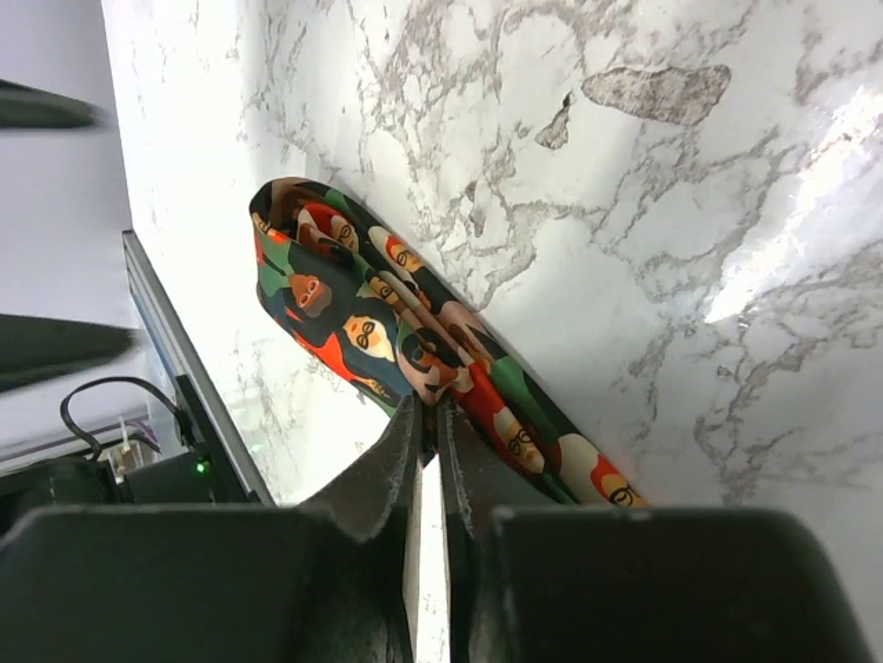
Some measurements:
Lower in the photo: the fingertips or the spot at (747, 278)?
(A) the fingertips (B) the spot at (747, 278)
A
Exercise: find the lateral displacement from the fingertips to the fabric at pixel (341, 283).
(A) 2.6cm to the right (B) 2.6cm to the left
B
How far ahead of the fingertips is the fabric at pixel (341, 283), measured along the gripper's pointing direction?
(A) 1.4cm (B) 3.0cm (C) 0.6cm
B
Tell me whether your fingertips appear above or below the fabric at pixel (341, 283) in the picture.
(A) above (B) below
B
